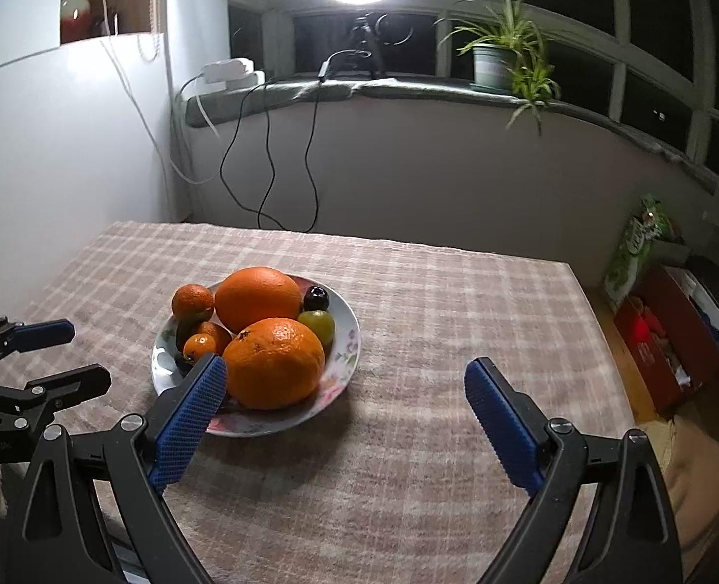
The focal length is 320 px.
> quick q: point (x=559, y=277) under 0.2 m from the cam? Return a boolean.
False
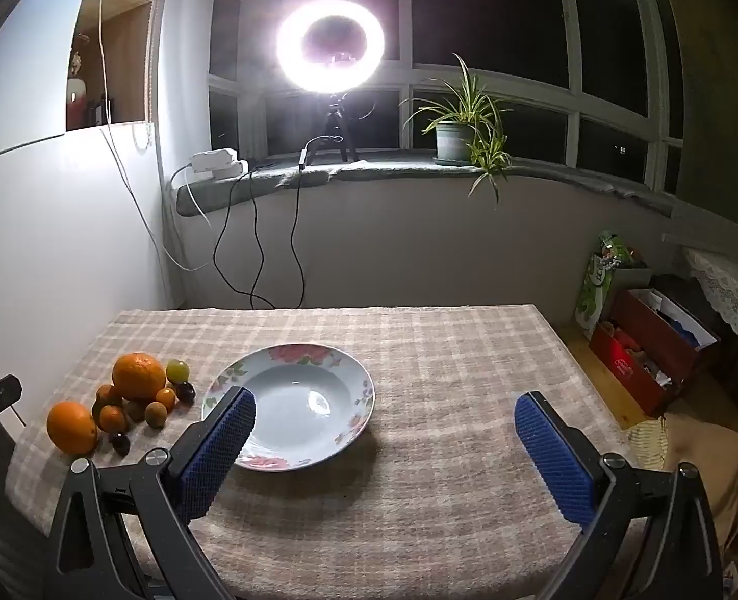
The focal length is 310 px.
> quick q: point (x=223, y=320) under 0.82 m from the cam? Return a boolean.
True
